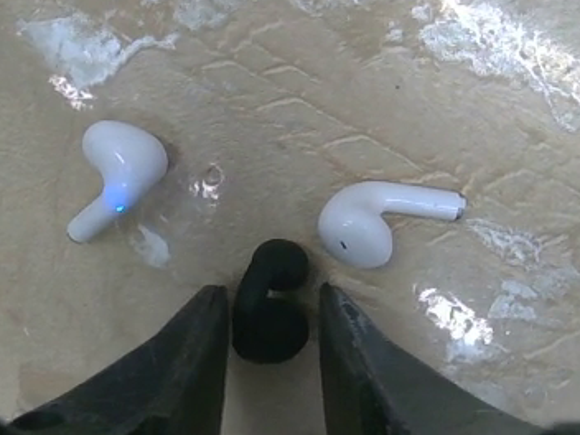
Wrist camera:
For this image, determine the depth of the dark bud.
1: 6 inches
2: 9 inches
1: 6 inches
